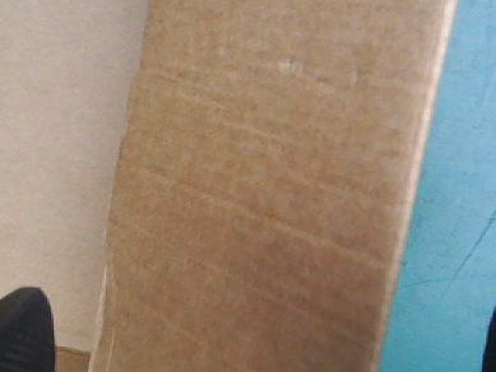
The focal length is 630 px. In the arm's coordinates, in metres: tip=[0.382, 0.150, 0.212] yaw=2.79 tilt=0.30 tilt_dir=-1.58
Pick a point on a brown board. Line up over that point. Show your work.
Brown board: pixel (304, 8)
Spot straight below the gripper: (277, 311)
Offset right in the image ≈ 0.003 m
Offset up in the image ≈ 0.066 m
Image right, in the arm's axes = (cos(yaw), sin(yaw)) = (cos(2.79), sin(2.79)) = (-0.939, 0.344)
Image up, in the arm's axes = (-sin(yaw), cos(yaw)) = (-0.344, -0.939)
Move = offset right × image right + offset up × image up = 0.003 × (-0.939, 0.344) + 0.066 × (-0.344, -0.939) = (-0.026, -0.061) m
Target = tip + move = (0.382, 0.150) + (-0.026, -0.061) = (0.356, 0.089) m
Distance to move = √((-0.026)² + (-0.061)²) = 0.066 m
Lined up before the move (within 0.02 m)? 0.066 ≥ 0.02, so no
